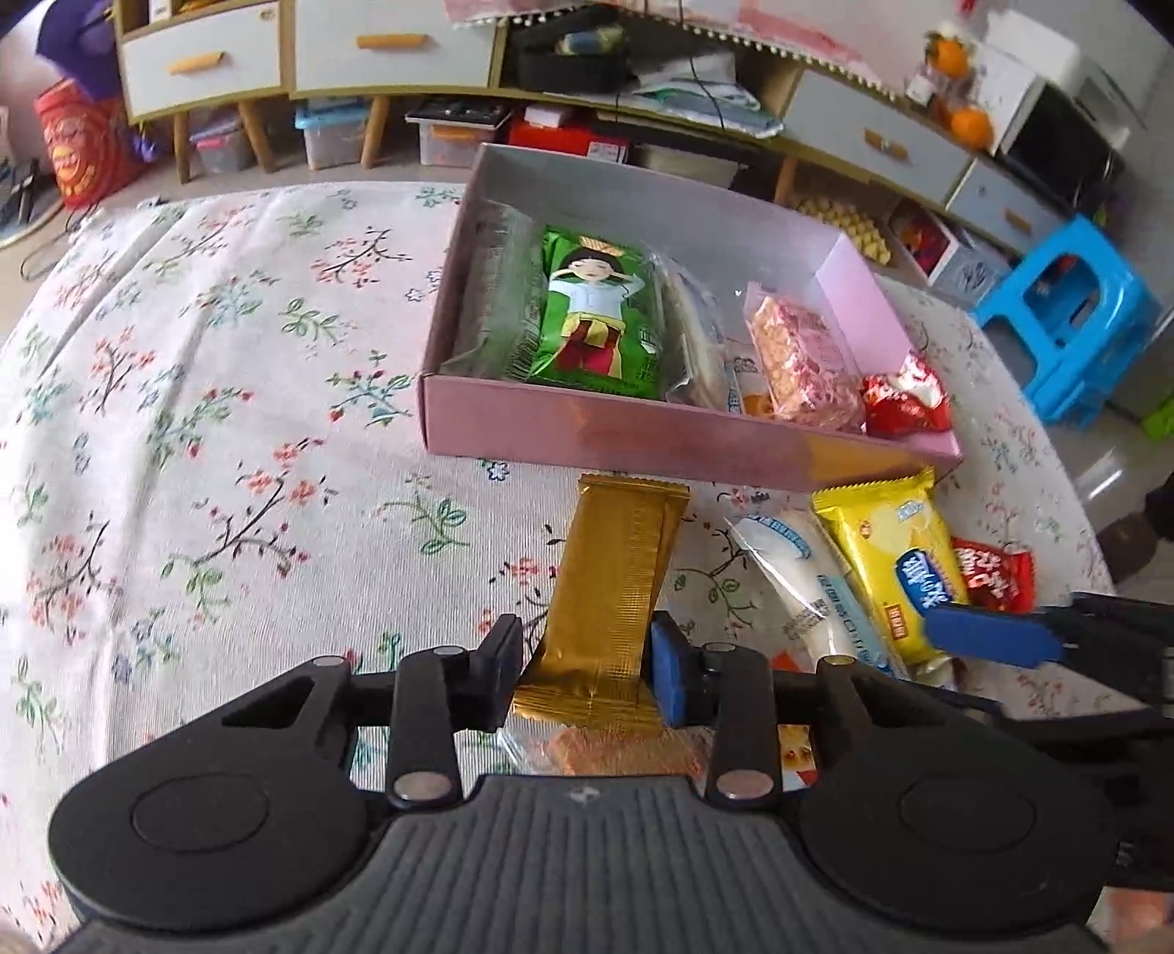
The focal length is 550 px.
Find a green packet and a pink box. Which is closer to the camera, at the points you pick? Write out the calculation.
Green packet: pixel (601, 336), depth: about 19.8 cm
Pink box: pixel (735, 240), depth: about 32.7 cm
Compare the depths: 19.8 < 32.7
Closer: green packet
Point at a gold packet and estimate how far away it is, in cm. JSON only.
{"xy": [580, 677], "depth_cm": 12.2}
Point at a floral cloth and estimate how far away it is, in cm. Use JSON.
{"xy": [226, 501], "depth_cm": 18.0}
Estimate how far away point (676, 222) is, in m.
0.32
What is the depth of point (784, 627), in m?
0.20
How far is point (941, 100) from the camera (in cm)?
73.8
